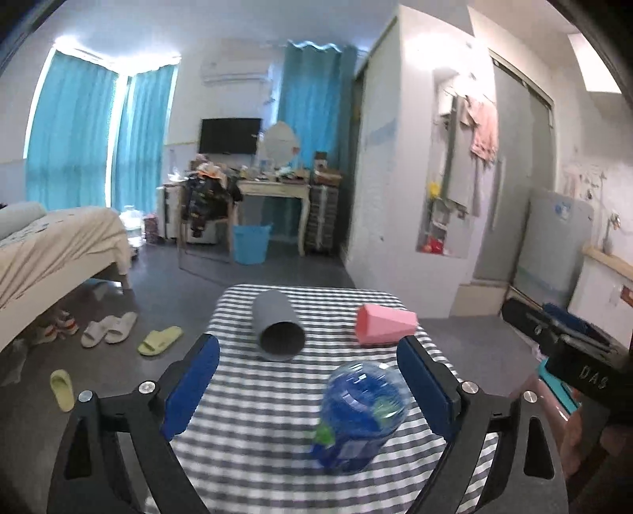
the camera and the spot at (378, 235) less than 0.6 meters apart?
[a] Yes
[b] No
b
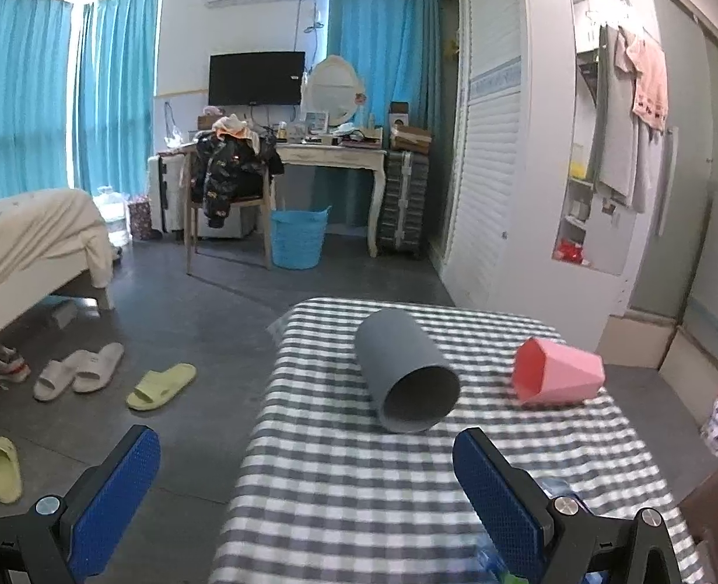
the camera and the spot at (46, 202) less than 2 meters apart?
[a] No
[b] Yes
b
